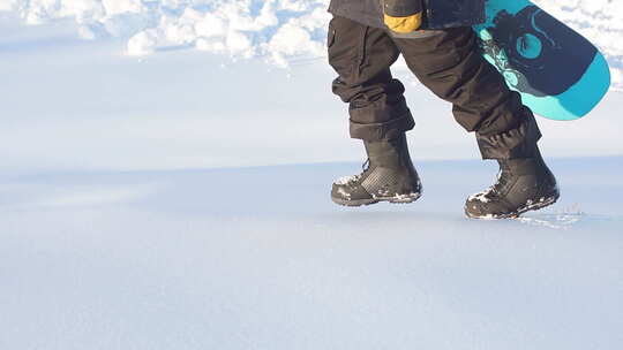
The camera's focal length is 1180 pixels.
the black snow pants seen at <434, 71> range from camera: 3.540 m.
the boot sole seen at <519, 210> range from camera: 3.739 m.
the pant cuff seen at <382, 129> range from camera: 3.802 m.
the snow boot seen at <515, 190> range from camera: 3.747 m.
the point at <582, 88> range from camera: 4.158 m.
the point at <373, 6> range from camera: 3.508 m.
